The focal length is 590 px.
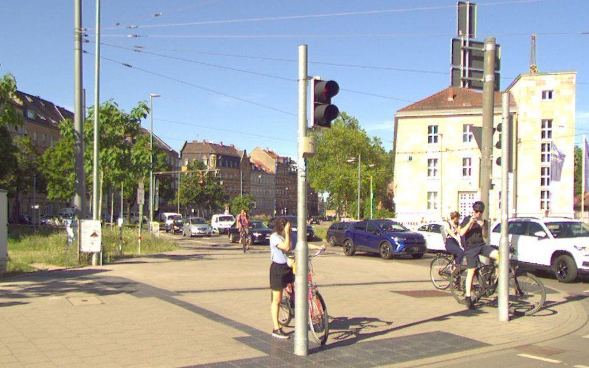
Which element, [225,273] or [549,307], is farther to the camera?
[225,273]

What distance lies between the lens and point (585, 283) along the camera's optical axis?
15.3 metres

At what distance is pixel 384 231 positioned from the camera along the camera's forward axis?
2480 centimetres

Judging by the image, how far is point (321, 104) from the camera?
695 centimetres

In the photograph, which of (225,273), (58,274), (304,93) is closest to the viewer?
(304,93)

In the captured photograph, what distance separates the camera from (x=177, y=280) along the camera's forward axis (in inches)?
497

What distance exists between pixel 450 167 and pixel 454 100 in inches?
290

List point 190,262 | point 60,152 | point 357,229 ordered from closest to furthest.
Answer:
point 190,262 < point 357,229 < point 60,152

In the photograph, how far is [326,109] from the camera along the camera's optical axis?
7.07 m

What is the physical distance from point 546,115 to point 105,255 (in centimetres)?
5624

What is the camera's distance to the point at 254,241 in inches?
1400

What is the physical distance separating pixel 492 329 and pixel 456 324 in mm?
469

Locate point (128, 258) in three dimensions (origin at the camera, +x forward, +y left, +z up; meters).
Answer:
(17.74, 5.14, -2.23)

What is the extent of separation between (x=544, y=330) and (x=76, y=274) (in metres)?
9.43

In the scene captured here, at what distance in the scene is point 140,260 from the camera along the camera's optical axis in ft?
56.8

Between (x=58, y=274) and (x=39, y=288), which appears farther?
(x=58, y=274)

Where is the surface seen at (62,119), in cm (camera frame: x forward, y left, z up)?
(2263, 916, 248)

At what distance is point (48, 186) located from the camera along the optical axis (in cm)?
6617

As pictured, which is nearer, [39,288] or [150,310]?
[150,310]

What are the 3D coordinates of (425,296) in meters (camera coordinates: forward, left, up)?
(11.62, -2.48, -2.10)

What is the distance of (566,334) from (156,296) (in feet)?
20.7

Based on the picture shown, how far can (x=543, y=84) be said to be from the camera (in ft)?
210

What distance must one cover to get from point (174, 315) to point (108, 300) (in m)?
1.72
